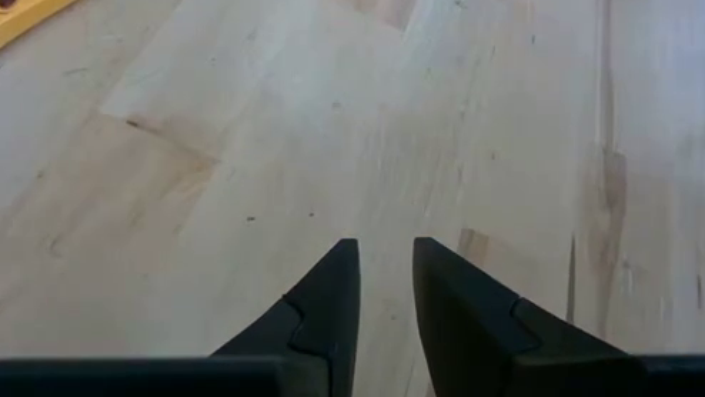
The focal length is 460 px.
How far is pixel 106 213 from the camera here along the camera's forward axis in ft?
0.455

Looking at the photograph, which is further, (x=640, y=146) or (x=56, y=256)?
(x=640, y=146)

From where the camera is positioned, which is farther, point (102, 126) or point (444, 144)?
point (444, 144)

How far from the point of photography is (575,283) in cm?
16.9

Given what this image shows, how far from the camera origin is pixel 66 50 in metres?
0.158

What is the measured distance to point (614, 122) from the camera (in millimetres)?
209

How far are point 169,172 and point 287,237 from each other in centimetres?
4.3

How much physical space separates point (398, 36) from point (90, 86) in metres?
0.121

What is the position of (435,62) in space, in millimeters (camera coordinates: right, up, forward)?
(36, 58, 198)

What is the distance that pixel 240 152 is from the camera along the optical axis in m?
0.158

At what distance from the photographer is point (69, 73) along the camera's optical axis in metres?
0.154

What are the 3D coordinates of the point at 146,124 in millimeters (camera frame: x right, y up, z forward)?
(-68, 25, 154)

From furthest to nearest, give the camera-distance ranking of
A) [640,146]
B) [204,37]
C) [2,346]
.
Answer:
[640,146], [204,37], [2,346]

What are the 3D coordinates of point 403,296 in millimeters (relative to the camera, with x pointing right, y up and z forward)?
(16, -31, 151)

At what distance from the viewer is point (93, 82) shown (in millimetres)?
155

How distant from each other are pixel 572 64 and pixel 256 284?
0.178 m

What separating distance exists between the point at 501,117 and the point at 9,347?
182mm

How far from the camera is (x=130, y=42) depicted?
16.5 cm

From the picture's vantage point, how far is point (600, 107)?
21.1 cm

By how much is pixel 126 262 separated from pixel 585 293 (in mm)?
154

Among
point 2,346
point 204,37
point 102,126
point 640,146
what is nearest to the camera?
point 2,346

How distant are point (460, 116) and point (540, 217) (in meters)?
0.050

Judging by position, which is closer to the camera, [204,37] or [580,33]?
[204,37]
